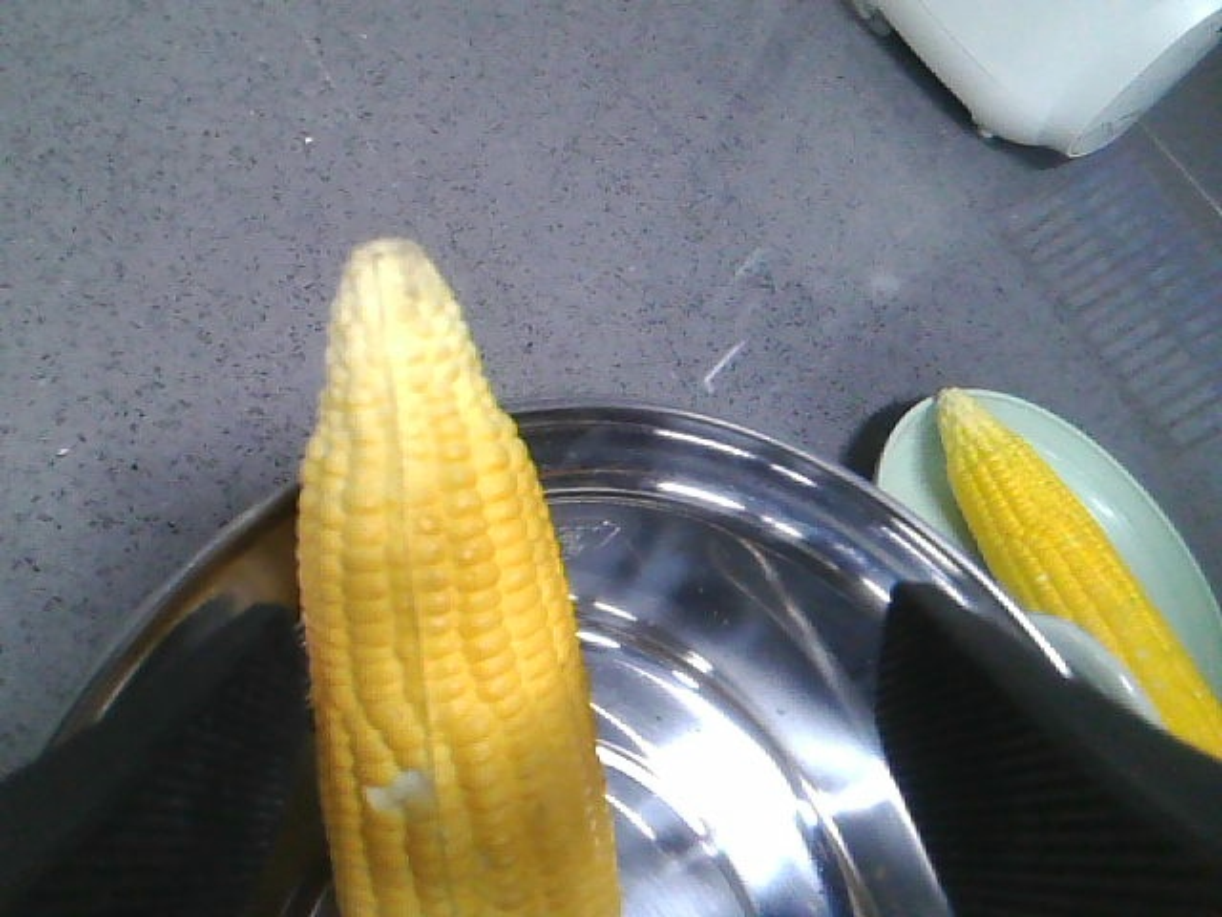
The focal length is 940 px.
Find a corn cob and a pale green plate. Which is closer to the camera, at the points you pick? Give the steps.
Corn cob: at (461, 774), depth ~ 14.4 cm
Pale green plate: at (909, 476), depth ~ 43.4 cm
Depths: 14.4 < 43.4
Answer: corn cob
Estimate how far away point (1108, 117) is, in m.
0.614
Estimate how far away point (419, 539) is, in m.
0.138
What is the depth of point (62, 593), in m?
0.265
